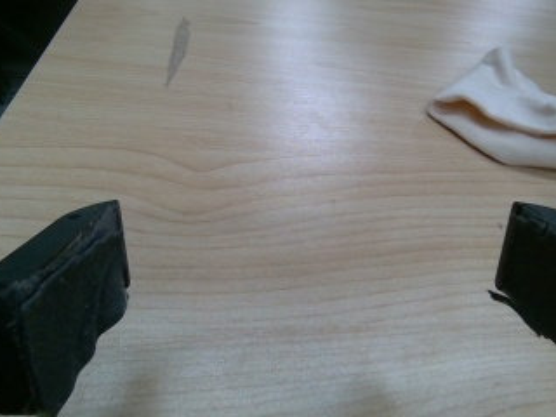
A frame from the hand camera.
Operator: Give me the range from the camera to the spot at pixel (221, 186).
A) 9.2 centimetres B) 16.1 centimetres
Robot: B
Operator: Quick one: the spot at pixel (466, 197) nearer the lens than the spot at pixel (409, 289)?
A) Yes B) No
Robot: B
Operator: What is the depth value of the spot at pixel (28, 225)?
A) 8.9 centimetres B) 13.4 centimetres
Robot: B
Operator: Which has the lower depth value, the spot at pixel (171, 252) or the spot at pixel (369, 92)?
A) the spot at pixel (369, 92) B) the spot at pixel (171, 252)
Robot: B
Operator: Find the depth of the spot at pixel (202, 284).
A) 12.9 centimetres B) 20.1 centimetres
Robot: A
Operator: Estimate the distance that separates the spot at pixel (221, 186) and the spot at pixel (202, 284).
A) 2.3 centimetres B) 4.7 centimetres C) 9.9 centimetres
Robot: B
